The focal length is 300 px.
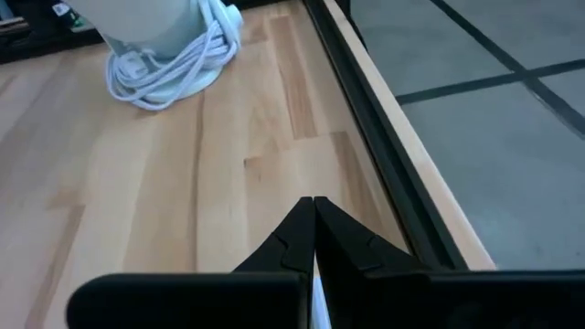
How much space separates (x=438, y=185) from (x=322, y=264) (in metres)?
0.132

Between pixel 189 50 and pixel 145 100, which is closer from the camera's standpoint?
pixel 189 50

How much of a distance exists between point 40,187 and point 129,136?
0.084 meters

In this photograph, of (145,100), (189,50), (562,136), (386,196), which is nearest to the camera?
(386,196)

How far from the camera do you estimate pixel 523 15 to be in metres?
1.878

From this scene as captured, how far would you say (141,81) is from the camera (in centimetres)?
30.4

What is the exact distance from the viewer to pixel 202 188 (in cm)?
23.1

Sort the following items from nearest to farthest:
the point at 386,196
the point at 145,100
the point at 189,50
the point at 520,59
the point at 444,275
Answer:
the point at 444,275 → the point at 386,196 → the point at 189,50 → the point at 145,100 → the point at 520,59

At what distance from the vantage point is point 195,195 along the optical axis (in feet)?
0.750

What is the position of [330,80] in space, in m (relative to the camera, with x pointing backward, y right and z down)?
(-0.294, 0.038, -0.081)

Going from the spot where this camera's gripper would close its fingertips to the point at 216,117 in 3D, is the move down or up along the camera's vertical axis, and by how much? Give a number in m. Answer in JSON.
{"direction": "up", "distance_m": 0.061}

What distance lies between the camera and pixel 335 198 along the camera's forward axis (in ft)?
0.685

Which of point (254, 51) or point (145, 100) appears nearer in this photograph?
point (145, 100)

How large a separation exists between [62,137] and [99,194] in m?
0.108

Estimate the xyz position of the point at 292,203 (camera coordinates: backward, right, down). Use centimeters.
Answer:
(-21.2, 0.0, 2.9)

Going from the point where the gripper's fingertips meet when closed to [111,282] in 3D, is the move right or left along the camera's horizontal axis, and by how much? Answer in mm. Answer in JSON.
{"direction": "left", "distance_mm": 31}

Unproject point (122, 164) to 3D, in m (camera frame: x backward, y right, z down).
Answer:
(-0.262, -0.150, 0.002)

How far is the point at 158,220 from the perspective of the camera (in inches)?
8.60

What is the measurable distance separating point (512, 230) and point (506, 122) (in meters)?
0.569

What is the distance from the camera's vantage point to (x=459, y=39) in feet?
5.957

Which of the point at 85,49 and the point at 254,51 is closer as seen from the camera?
the point at 254,51

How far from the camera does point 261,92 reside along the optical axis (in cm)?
29.9

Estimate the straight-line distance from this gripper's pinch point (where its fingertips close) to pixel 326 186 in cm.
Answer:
10.8

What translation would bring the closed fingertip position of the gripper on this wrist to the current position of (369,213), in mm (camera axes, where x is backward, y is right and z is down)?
(-88, 41, 15)

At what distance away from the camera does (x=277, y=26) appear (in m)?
0.386

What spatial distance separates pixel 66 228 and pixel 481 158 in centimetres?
139.7

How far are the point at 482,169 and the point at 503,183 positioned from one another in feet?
0.295
